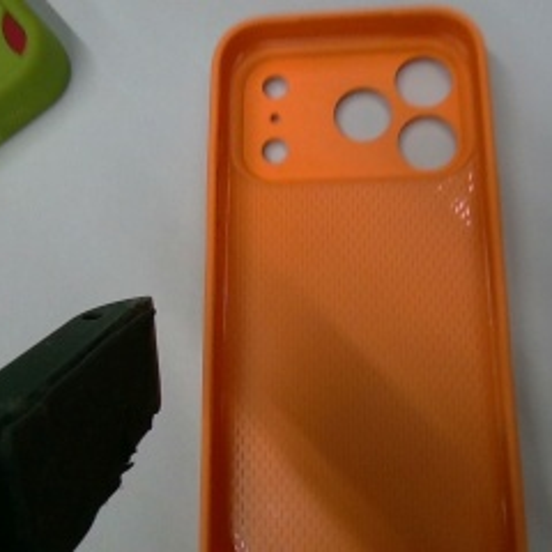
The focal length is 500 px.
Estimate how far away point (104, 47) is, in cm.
15.6
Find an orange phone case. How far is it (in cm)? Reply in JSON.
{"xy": [362, 300], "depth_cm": 13.3}
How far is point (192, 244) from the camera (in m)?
0.140
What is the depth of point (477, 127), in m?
0.140
